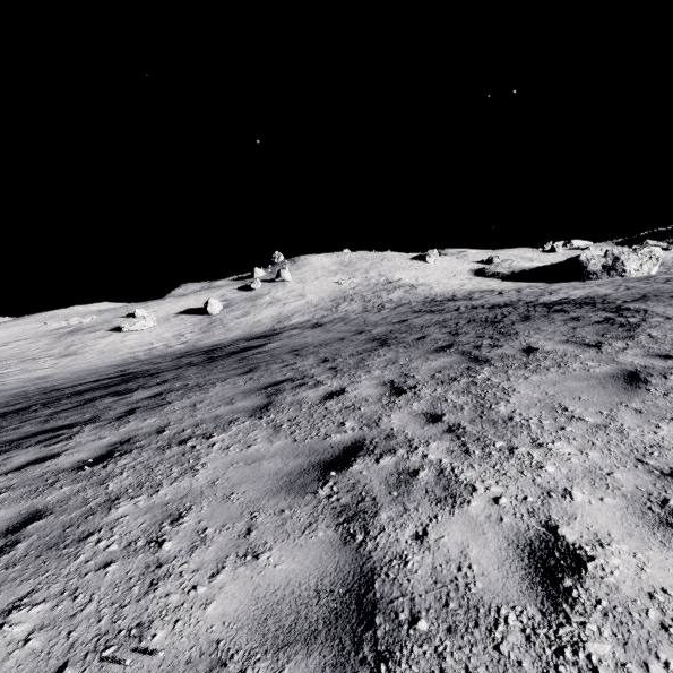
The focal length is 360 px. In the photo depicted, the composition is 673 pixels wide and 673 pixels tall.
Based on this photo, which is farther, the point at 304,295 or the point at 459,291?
the point at 304,295

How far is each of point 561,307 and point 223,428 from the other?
43.3ft

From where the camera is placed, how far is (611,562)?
2.06 m

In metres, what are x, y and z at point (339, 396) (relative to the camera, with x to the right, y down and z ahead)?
(0.05, 0.96, 5.83)

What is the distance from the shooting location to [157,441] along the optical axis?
4851mm

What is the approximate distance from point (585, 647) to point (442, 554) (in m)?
0.76

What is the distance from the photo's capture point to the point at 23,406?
34.9 ft

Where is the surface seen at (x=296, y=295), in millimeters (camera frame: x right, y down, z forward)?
(-5832, -5991, 53132)

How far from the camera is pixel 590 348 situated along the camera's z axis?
6.65 meters

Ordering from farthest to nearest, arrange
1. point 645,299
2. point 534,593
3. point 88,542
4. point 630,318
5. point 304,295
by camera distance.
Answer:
point 304,295
point 645,299
point 630,318
point 88,542
point 534,593

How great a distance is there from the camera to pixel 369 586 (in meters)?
2.08

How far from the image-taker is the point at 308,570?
2.24 meters

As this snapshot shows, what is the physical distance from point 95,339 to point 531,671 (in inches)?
1823

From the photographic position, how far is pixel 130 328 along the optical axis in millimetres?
41054

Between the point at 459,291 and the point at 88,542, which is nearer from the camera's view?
the point at 88,542

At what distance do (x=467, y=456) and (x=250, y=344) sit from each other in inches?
779

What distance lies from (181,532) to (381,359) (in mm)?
6246

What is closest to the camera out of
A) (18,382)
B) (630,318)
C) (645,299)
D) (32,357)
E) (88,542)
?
(88,542)

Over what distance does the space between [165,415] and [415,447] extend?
14.8ft

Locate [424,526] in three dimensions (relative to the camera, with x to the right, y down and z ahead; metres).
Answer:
(0.61, 1.31, 2.51)

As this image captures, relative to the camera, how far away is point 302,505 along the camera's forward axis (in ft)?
9.58

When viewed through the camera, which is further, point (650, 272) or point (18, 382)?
point (650, 272)

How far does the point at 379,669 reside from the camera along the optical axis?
5.37 feet
